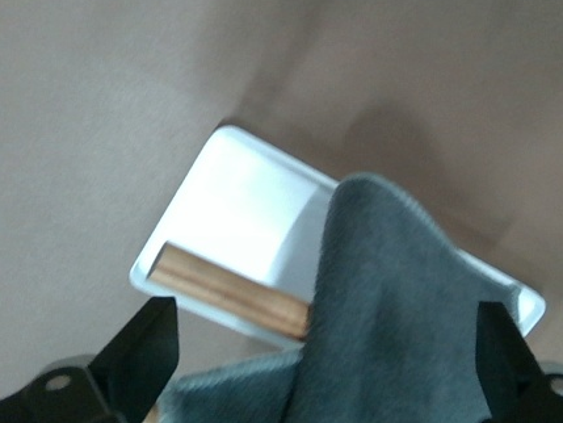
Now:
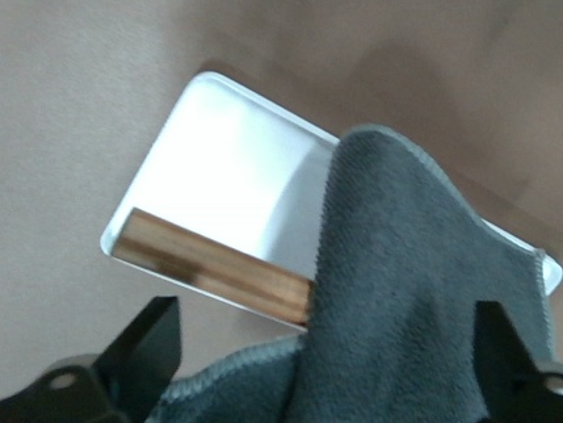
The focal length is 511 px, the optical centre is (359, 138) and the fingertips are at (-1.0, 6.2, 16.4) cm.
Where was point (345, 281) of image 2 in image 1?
[337, 303]
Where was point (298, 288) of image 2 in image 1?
[299, 309]
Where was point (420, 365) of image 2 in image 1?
[400, 377]
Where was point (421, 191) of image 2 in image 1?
[406, 230]
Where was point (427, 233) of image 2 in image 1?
[410, 265]
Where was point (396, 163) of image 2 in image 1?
[385, 206]
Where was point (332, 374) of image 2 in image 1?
[325, 379]
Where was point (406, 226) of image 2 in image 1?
[391, 259]
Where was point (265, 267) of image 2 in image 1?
[272, 292]
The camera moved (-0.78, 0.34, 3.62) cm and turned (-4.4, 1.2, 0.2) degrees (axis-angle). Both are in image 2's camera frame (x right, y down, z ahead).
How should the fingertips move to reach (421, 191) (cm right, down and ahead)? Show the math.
In image 1: (406, 230)
Lens distortion: small
Corrected for the turn = (406, 230) rotated by (4.4, -1.2, -0.2) degrees = (395, 190)
Parallax in x = 395 - 421 = -26 px
Pixels from centre = 395 - 359 = 36 px
Depth = (focal length * move right - pixels from centre * move ahead) / parallax = (511 * (-0.78) - 36 * 3.62) / (-26) = (-398.58 - 130.32) / (-26) = -528.9 / (-26) = 20.3 cm
Right of the camera = (x - centre x) * depth / focal length = (421 - 359) * 20.3 / 511 = 2.5 cm
Down from the camera = (y - centre y) * depth / focal length = (191 - 138) * 20.3 / 511 = 2.1 cm
Offset = (right, down, depth) - fingertips = (2.5, 2.1, 20.3) - (-1.0, 6.2, 16.4) = (3.5, -4.1, 3.9) cm
If I closed now, would that point be between the fingertips? no
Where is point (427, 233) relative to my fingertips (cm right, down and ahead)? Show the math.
In image 1: (410, 265)
Lens distortion: small
Corrected for the turn = (410, 265) rotated by (4.4, -1.2, -0.2) degrees = (399, 224)
Parallax in x = 399 - 427 = -28 px
Pixels from centre = 399 - 359 = 40 px
Depth = (focal length * move right - pixels from centre * move ahead) / parallax = (511 * (-0.78) - 40 * 3.62) / (-28) = (-398.58 - 144.8) / (-28) = -543.38 / (-28) = 19.4 cm
Right of the camera = (x - centre x) * depth / focal length = (427 - 359) * 19.4 / 511 = 2.6 cm
Down from the camera = (y - centre y) * depth / focal length = (233 - 138) * 19.4 / 511 = 3.6 cm
Offset = (right, down, depth) - fingertips = (2.6, 3.6, 19.4) - (-1.0, 6.2, 16.4) = (3.6, -2.6, 3.0) cm
If I closed now, would that point be between the fingertips? no
